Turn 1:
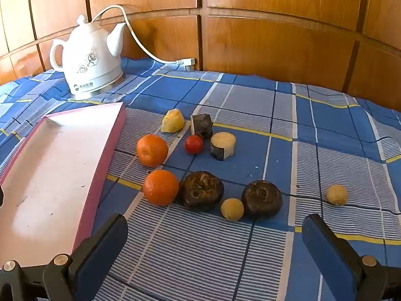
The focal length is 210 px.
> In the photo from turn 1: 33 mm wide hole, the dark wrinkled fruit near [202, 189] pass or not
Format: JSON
{"answer": false}
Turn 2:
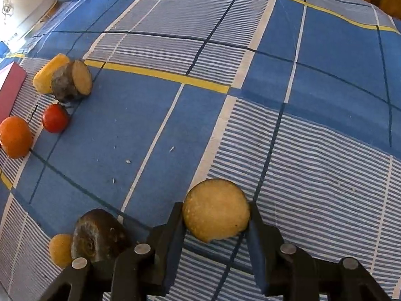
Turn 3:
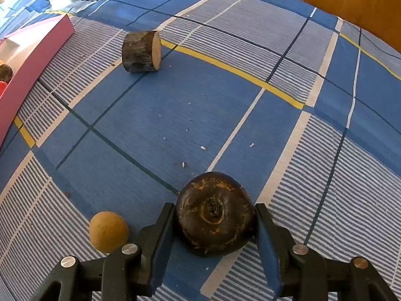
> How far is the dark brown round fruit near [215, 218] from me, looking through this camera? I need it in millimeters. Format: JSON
{"answer_mm": 102}
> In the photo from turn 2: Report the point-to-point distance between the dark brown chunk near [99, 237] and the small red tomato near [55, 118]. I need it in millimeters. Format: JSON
{"answer_mm": 113}
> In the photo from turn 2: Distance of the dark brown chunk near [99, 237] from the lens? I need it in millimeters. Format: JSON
{"answer_mm": 100}
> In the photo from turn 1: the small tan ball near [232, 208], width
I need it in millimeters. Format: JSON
{"answer_mm": 25}
